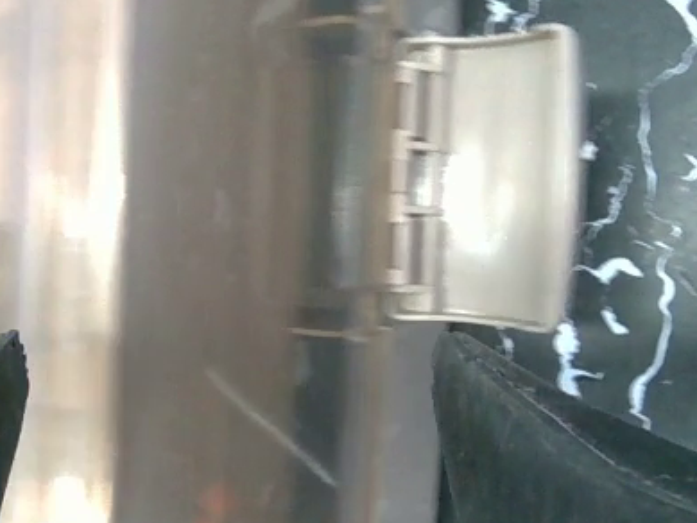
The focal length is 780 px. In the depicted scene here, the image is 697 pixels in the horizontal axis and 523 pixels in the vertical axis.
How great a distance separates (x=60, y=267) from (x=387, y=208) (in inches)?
4.14

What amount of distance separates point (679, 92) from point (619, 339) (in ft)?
0.317

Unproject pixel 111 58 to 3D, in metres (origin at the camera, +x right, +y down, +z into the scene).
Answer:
(-0.053, -0.046, 0.168)

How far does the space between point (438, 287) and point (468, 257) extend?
0.044ft

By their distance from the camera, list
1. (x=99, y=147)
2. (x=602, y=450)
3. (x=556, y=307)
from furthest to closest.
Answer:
(x=556, y=307) > (x=99, y=147) > (x=602, y=450)

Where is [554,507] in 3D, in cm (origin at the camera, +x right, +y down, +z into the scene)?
(2.4, 2.9, 9.7)

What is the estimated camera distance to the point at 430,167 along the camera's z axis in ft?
0.820

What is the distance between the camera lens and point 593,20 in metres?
0.323

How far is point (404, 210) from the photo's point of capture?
0.805 ft

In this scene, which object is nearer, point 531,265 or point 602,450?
point 602,450

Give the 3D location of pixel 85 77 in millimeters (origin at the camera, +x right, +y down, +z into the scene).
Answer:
(-60, -42, 170)

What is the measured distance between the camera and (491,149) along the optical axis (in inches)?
9.61

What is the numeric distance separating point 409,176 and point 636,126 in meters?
0.119

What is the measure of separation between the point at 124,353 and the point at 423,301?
107 millimetres

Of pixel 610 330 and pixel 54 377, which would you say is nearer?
pixel 54 377

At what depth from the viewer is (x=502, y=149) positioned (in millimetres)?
242

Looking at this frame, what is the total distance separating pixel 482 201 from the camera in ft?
0.806

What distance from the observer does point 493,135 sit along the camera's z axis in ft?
0.799

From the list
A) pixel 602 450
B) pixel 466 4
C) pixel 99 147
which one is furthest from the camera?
pixel 466 4

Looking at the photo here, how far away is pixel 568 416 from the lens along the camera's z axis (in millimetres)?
105

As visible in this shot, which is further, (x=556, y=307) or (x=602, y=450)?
(x=556, y=307)

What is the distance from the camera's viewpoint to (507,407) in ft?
0.366
